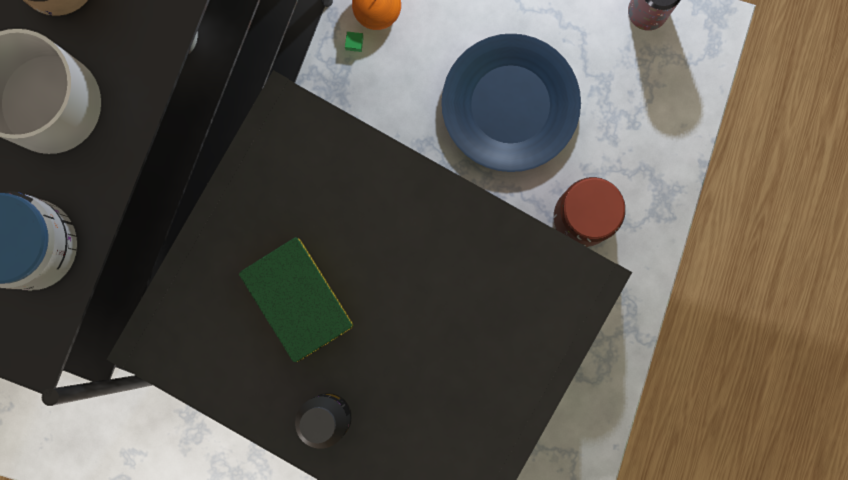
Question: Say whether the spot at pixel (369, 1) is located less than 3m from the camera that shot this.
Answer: yes

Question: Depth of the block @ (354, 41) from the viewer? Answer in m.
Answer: 1.91m

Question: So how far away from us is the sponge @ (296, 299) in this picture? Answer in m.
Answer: 1.36m

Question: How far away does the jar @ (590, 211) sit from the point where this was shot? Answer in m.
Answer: 1.78m

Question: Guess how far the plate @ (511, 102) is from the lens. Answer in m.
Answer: 1.92m

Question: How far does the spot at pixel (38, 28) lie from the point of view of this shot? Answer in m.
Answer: 1.28m

